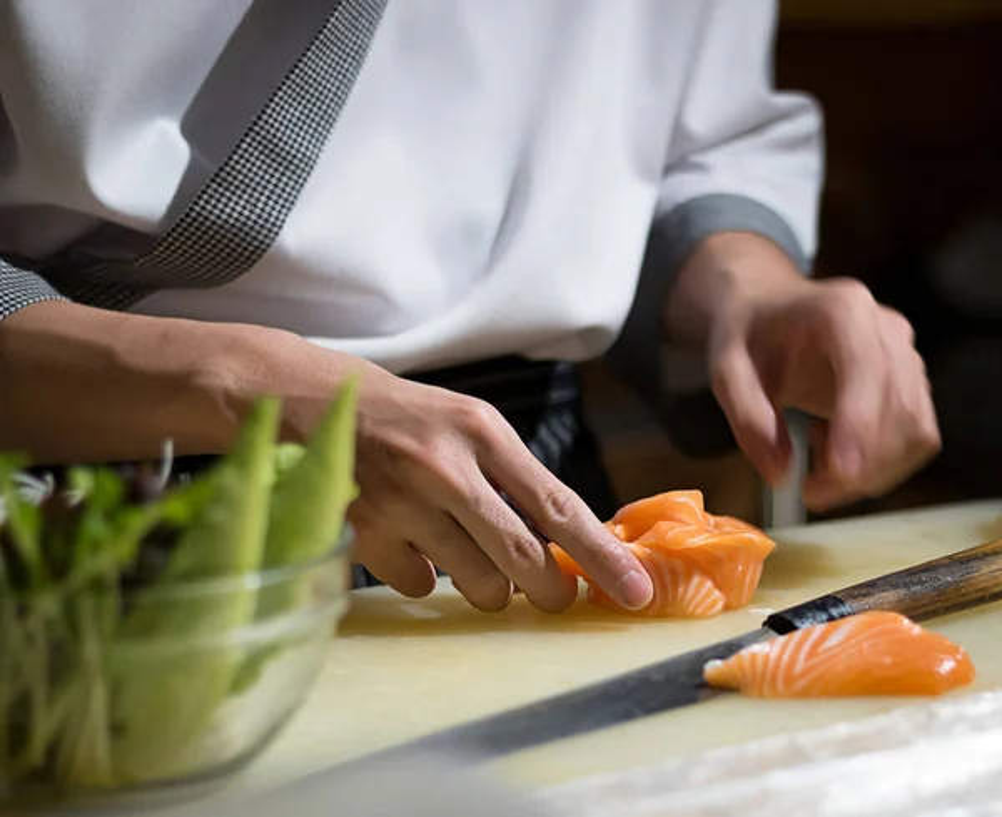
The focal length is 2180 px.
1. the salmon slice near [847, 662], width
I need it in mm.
Approx. 25 mm.
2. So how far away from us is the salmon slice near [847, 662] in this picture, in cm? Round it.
Approx. 70 cm.
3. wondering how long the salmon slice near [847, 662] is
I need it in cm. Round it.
Approx. 8 cm.
